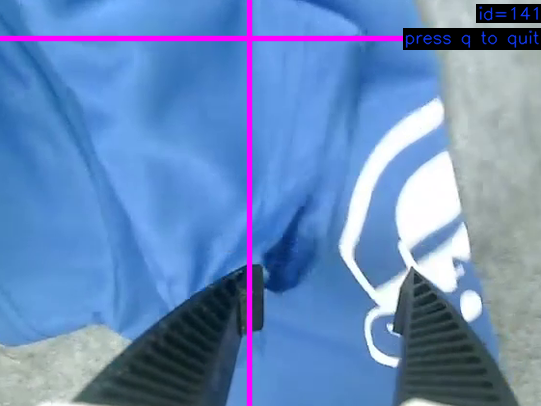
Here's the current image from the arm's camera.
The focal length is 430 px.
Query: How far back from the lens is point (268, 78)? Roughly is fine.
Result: 14 cm
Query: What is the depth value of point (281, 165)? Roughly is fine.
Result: 15 cm
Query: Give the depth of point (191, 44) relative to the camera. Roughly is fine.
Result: 14 cm
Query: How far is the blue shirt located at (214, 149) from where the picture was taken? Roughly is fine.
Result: 15 cm
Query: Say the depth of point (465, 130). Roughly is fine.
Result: 15 cm
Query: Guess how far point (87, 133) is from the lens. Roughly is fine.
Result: 16 cm
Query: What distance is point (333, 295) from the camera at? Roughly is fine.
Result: 17 cm
